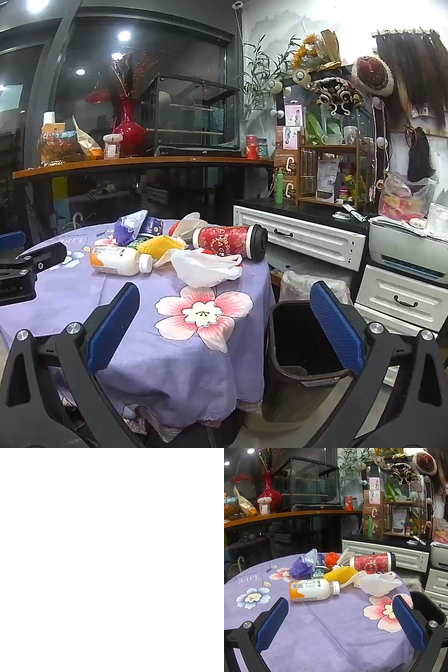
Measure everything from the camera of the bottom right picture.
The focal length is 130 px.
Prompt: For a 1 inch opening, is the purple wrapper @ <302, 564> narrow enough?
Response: No

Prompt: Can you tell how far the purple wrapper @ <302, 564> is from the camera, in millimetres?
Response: 413 millimetres, roughly.

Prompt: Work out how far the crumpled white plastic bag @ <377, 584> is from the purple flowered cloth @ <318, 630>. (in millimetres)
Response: approx 182 millimetres

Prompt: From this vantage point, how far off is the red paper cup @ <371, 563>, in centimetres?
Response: About 48.2 centimetres.

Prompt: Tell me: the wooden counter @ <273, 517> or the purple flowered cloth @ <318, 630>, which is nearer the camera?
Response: That would be the purple flowered cloth.

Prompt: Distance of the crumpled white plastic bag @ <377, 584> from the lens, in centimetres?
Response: Close to 31.7 centimetres.

